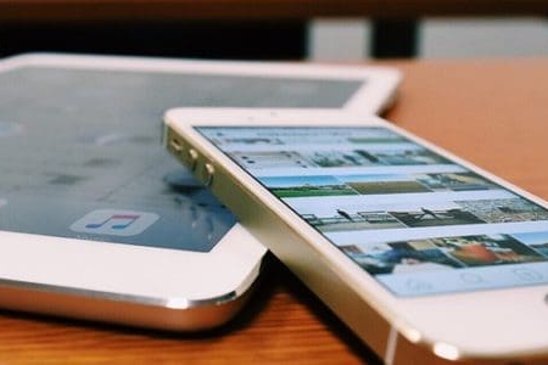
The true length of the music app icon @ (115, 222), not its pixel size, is 15 millimeters.
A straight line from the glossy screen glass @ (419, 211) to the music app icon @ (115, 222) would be 52 millimeters long.
